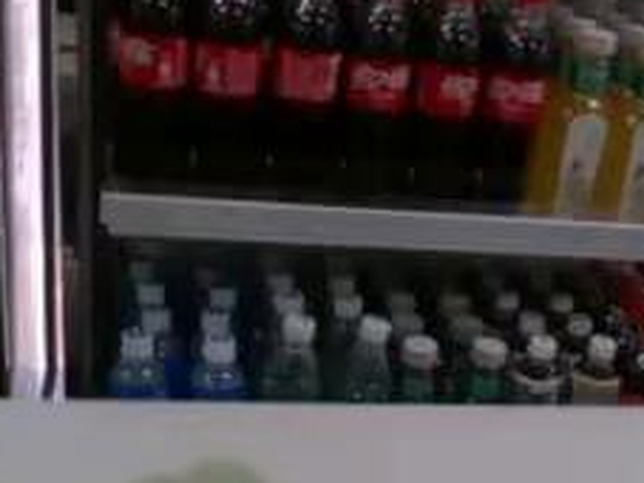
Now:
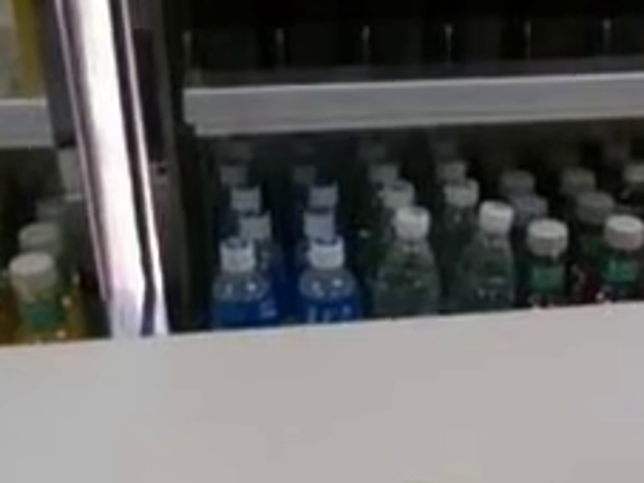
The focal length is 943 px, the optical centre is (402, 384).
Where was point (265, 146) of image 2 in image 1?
[172, 248]
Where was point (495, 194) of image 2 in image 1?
[377, 309]
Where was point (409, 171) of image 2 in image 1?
[302, 283]
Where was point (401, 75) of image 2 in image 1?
[298, 199]
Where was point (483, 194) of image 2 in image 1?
[366, 308]
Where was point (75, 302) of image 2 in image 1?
out of view
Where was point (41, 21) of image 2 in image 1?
out of view
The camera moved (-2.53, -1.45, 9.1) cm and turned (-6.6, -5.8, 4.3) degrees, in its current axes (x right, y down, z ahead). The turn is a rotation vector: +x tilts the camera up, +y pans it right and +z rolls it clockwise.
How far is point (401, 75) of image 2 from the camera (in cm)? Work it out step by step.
Same point in image 1: (298, 199)
Lens distortion: small
With the camera's turn undone = (298, 199) rotated by (6.6, 5.8, -4.3) degrees = (374, 90)
Disparity in x = 374 - 401 = -27 px
Pixels from centre = 374 - 402 = -28 px
Depth = (focal length * move right - pixels from centre * move ahead) / disparity = (943 * (-2.53) - (-28) * 9.1) / (-27) = (-2385.79 - (-254.8)) / (-27) = -2130.99 / (-27) = 78.9 cm
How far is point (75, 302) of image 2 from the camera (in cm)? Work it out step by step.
Same point in image 1: out of view, so can't triangulate
Estimated depth ≈ 86.8 cm
